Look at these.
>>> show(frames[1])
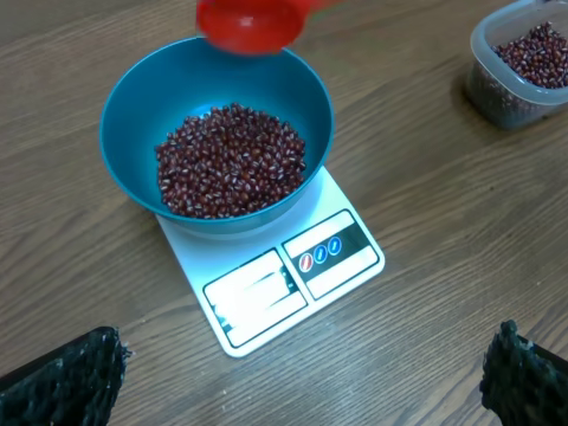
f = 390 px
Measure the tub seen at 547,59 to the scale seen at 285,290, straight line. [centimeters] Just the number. 38.6
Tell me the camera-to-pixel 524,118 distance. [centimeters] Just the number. 37.1
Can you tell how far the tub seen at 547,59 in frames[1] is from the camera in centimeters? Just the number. 40.5
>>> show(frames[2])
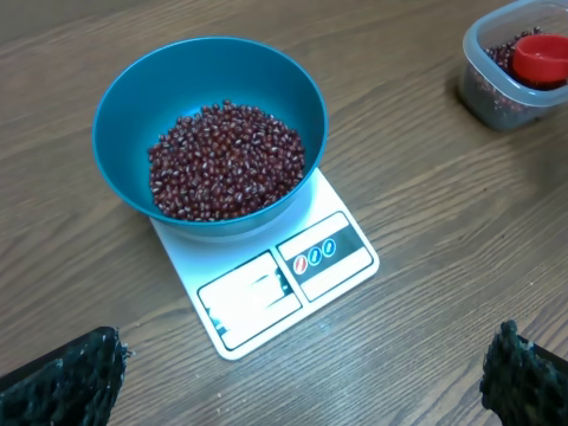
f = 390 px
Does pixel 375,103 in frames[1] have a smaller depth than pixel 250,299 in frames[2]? nope
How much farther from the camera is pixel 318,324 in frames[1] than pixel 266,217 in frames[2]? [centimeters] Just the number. 4.6
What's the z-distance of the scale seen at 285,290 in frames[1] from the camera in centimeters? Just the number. 31.3
